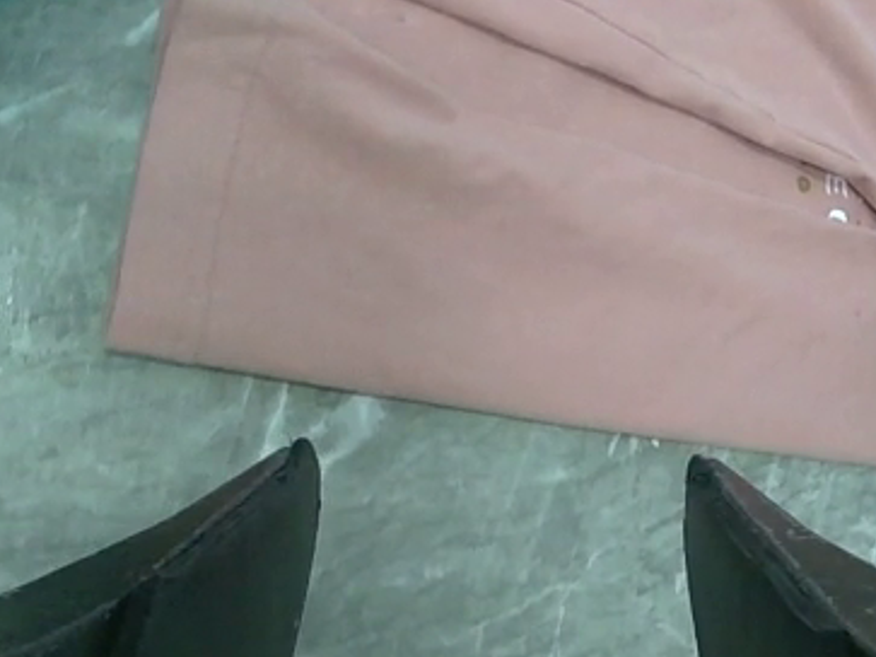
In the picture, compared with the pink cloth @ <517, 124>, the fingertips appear lower.
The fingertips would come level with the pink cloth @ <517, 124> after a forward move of 20.0 cm.
